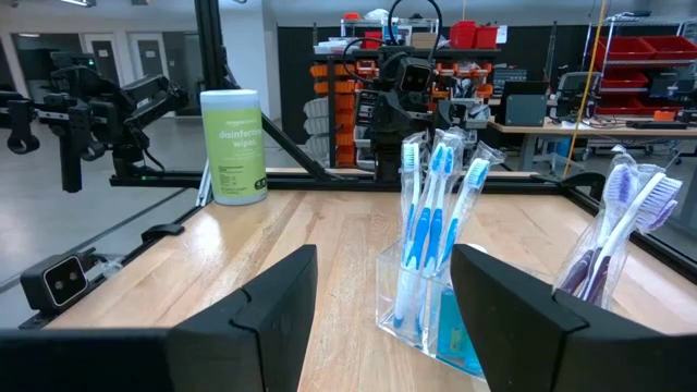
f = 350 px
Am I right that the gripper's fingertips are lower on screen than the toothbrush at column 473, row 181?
yes
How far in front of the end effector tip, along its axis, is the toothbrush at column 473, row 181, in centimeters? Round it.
23 centimeters
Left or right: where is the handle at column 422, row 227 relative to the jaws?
right
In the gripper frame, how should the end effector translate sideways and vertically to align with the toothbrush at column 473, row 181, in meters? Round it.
0.11 meters to the right, then 0.05 meters down
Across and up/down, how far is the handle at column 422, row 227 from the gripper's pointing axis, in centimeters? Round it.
6 centimeters to the right, then 9 centimeters down
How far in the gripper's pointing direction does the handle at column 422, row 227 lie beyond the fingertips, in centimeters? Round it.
21 centimeters
